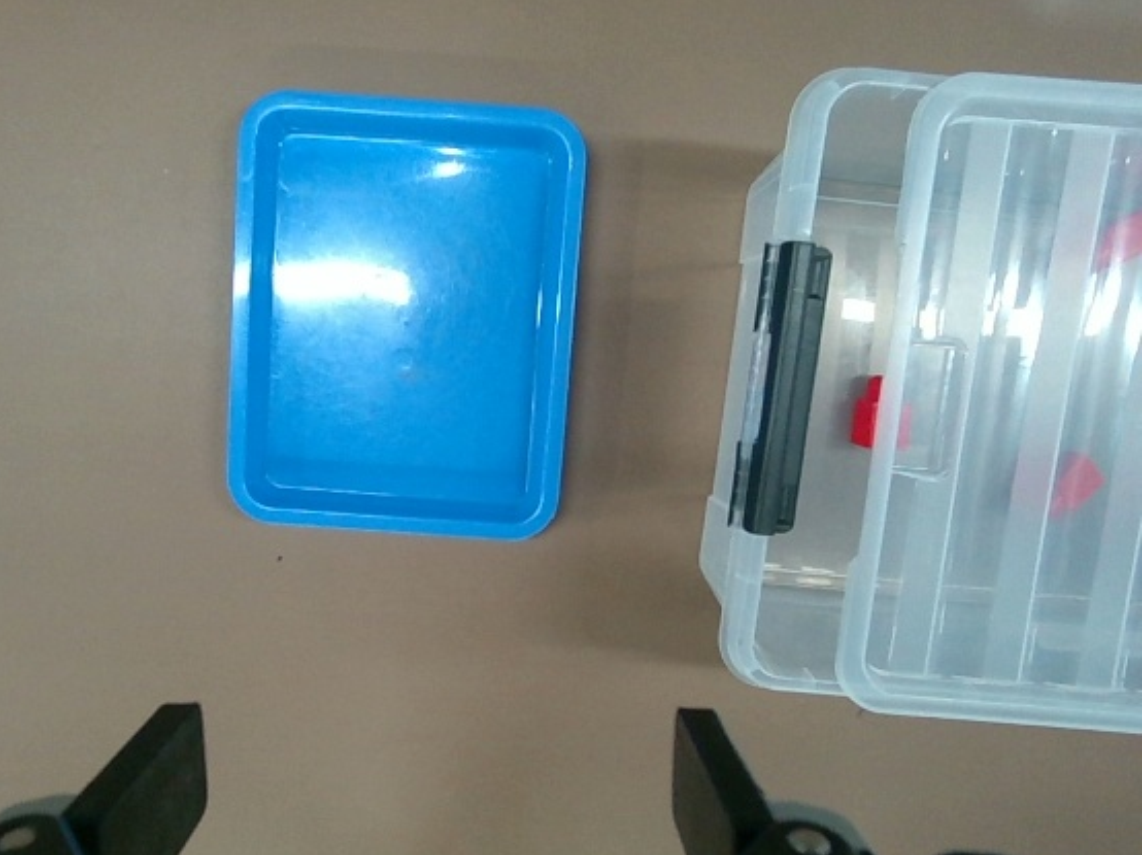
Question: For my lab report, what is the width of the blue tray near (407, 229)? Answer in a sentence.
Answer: Edge to edge, the blue tray near (407, 229) spans 26.4 cm.

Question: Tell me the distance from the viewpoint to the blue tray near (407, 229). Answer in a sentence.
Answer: The blue tray near (407, 229) lies at roughly 63.5 cm from the camera.

